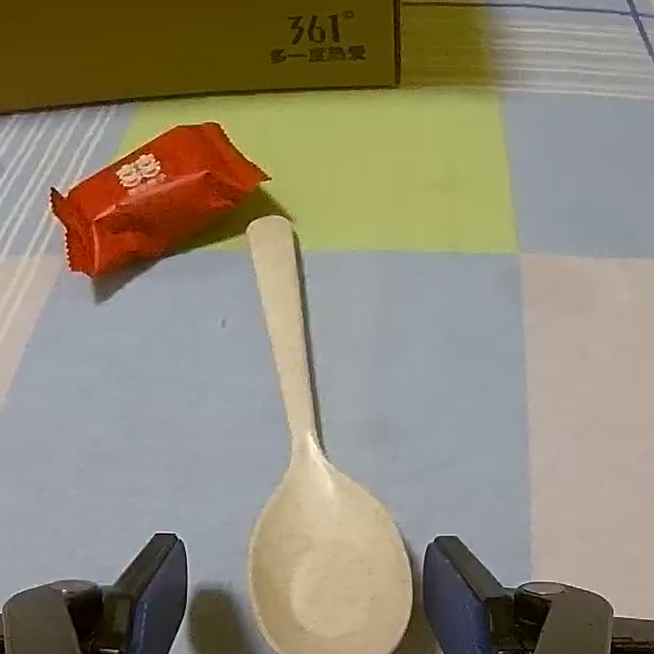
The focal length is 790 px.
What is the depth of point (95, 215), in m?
0.242
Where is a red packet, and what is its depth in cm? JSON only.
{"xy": [154, 192], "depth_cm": 24.3}
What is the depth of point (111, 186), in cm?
24.9
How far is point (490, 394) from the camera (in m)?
0.207
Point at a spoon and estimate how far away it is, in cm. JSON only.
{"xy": [323, 564], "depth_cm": 15.1}
